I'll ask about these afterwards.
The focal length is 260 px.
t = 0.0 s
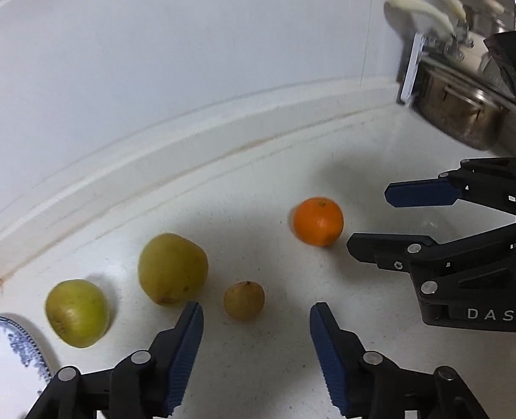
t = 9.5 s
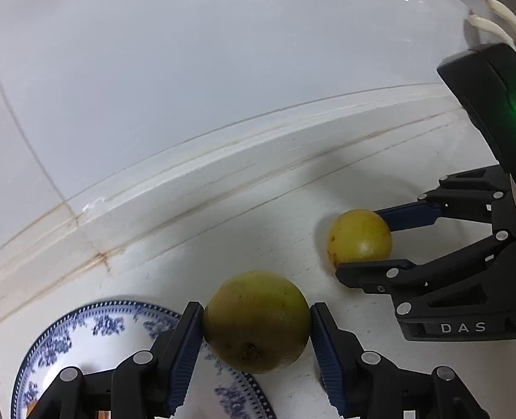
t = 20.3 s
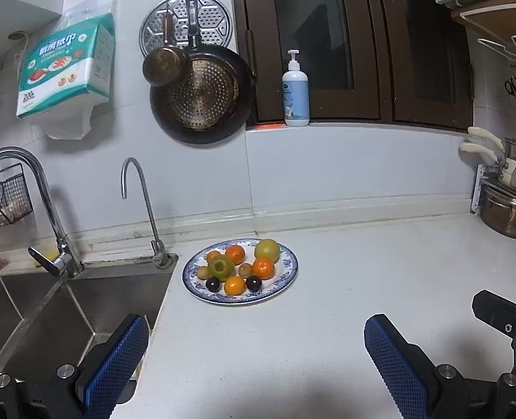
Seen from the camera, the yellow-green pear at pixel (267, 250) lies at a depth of 484 mm.
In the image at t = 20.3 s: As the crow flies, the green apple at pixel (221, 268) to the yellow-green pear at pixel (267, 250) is 93 mm.
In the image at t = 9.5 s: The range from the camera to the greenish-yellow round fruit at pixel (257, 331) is 91 mm.
